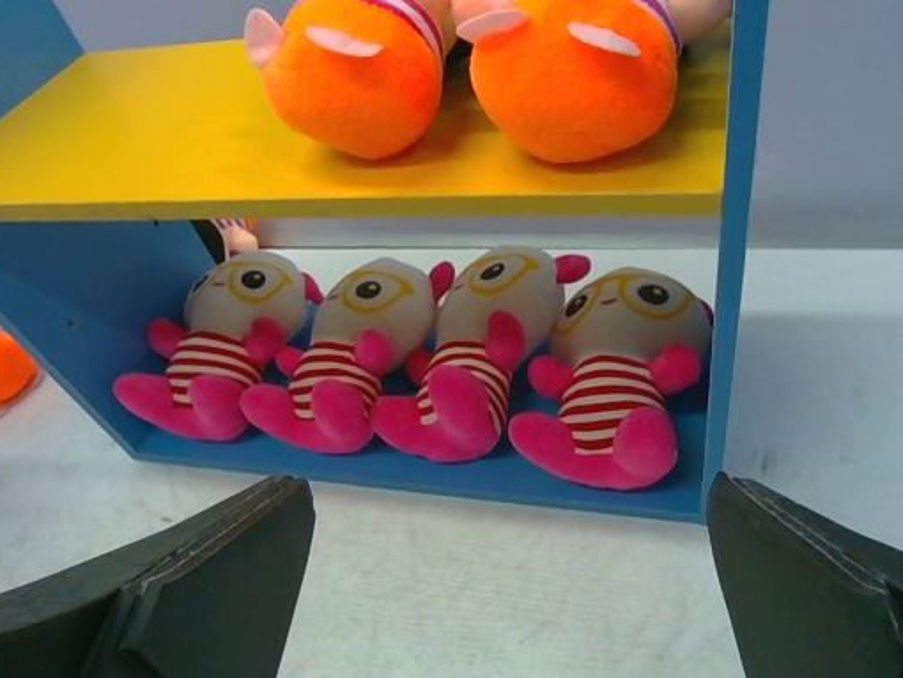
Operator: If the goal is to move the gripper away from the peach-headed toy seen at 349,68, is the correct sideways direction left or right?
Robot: right
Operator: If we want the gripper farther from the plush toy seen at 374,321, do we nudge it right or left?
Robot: right
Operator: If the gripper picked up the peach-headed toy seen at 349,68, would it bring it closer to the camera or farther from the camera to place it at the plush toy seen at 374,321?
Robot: farther
